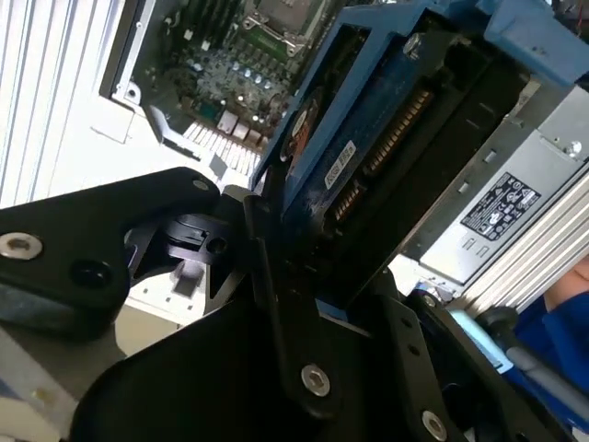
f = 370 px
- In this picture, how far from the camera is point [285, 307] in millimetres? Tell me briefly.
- Around 80 millimetres.
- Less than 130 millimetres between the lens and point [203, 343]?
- Yes.
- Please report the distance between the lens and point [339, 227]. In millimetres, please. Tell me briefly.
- Point [339, 227] sits about 107 millimetres away.
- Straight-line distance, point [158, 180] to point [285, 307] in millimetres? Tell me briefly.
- Close to 51 millimetres.
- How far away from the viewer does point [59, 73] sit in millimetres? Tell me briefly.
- That's 448 millimetres.
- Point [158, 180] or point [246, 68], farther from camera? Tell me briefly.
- Point [246, 68], I'd say.
